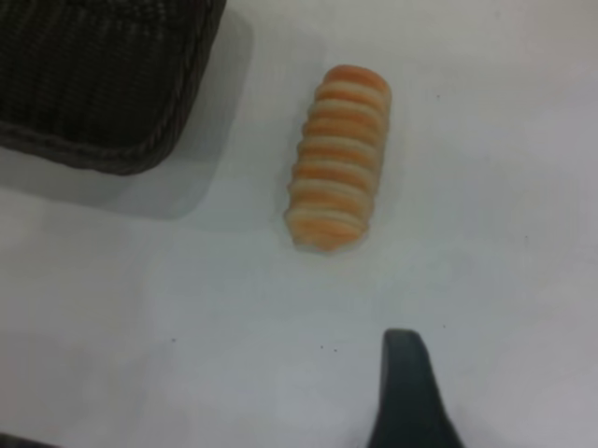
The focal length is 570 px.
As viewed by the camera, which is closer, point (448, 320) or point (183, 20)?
point (448, 320)

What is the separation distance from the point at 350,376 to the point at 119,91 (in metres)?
0.289

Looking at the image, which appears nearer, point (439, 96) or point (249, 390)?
point (249, 390)

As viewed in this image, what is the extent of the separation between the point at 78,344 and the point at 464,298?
27.8cm

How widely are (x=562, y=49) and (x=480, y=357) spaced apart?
26.7 centimetres

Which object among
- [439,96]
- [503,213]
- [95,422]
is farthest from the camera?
[439,96]

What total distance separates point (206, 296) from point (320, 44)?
0.234 metres

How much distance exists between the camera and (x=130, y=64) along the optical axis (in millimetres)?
473

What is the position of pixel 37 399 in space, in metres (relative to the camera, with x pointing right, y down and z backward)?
(-0.177, 0.119, -0.398)

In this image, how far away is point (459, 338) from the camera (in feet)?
1.309

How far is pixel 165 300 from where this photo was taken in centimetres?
41.7

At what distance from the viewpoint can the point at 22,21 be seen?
0.485 meters

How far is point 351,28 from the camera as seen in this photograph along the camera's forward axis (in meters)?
0.489

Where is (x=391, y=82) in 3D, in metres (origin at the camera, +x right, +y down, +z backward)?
(0.081, -0.121, -0.470)

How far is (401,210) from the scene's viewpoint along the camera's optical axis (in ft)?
1.419

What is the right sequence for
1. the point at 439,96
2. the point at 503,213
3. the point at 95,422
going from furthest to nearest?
the point at 439,96
the point at 503,213
the point at 95,422

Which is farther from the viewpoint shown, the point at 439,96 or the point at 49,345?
the point at 439,96

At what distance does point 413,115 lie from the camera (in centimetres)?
45.9

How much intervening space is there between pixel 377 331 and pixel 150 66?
0.281 meters

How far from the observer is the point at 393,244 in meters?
0.424

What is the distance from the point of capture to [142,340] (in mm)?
408

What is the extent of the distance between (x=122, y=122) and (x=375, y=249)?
22.3 centimetres

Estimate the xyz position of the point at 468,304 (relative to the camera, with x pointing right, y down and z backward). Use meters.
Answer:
(0.124, 0.054, -0.406)
